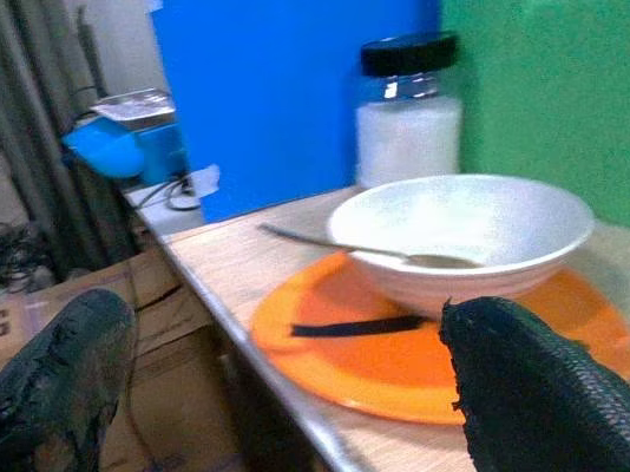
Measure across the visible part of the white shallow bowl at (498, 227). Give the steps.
Real size ~ 14.8 cm
Edges: (359, 266), (584, 203)
Size in the image = sqrt((584 - 359)**2 + (266 - 203)**2) = 234 px
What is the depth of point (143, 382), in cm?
67.5
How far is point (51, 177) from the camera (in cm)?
130.5
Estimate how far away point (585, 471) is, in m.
0.061
